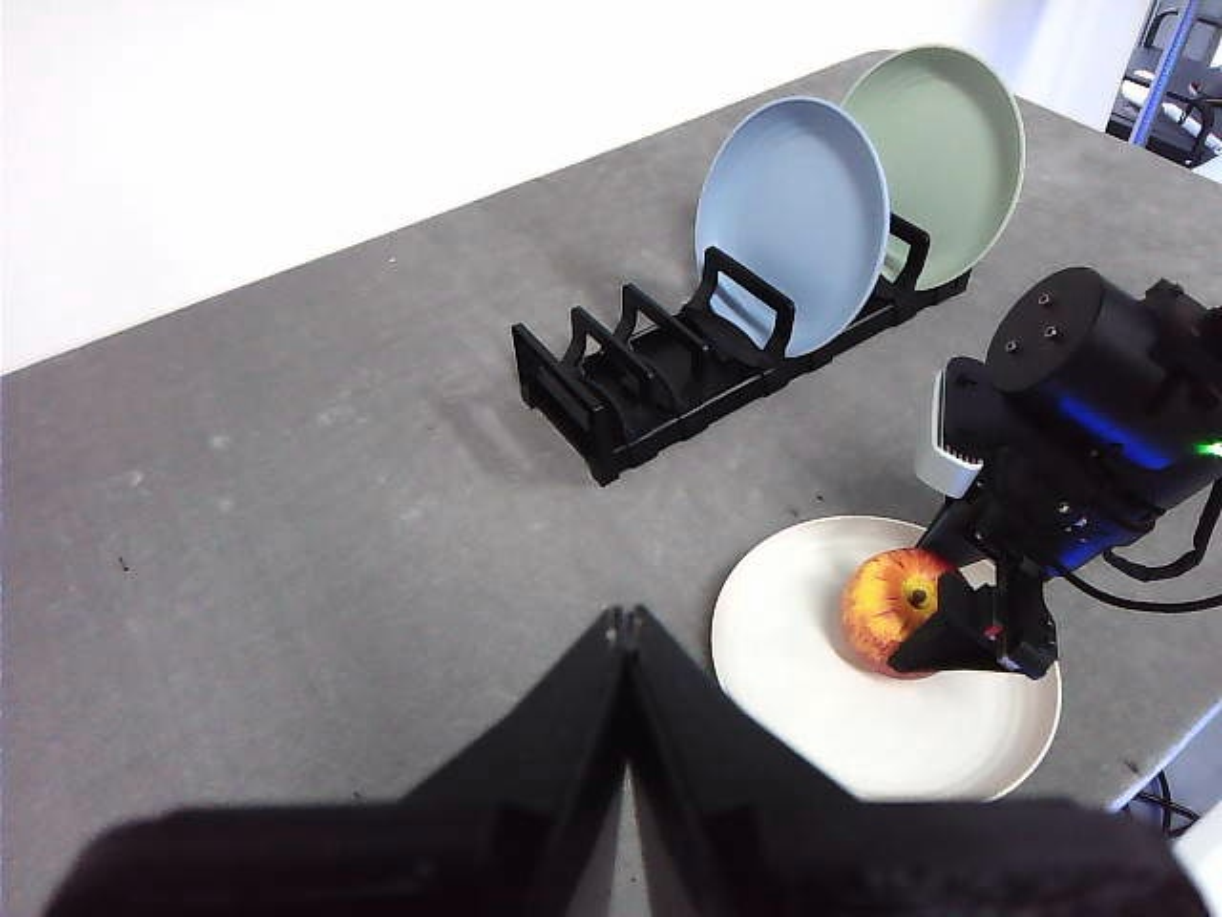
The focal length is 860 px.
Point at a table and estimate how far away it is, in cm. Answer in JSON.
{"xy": [289, 518], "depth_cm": 63.2}
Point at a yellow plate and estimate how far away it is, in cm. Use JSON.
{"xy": [821, 698], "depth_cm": 51.4}
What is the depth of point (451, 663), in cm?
54.7
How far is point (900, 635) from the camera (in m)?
0.49
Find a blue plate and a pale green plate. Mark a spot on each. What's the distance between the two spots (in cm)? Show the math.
Blue plate: pixel (793, 201), depth ≈ 69.1 cm
Pale green plate: pixel (946, 134), depth ≈ 72.6 cm
Difference in the image plane ≈ 14.9 cm
Depth difference = 72.6 − 69.1 = 3.5 cm
Straight-line distance = √(difference in the image plane² + depth difference²) = √(14.9² + 3.5²) = 15.3 cm
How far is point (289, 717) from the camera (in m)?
0.53
